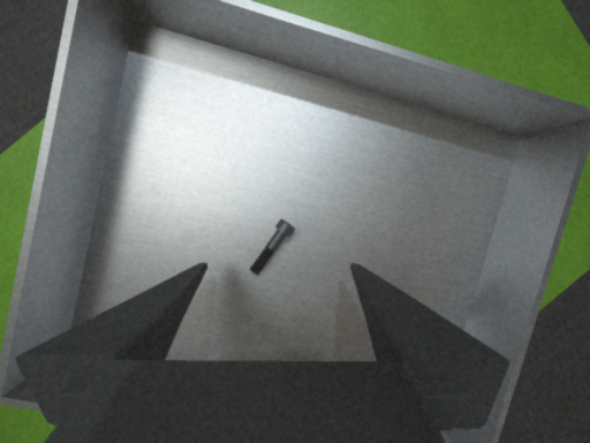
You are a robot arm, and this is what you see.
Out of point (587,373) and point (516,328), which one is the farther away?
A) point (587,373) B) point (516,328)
A
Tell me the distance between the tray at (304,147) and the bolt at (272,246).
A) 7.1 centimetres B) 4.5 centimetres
A
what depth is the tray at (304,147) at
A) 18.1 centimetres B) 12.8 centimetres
A
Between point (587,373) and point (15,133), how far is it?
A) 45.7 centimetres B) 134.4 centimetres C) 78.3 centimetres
A
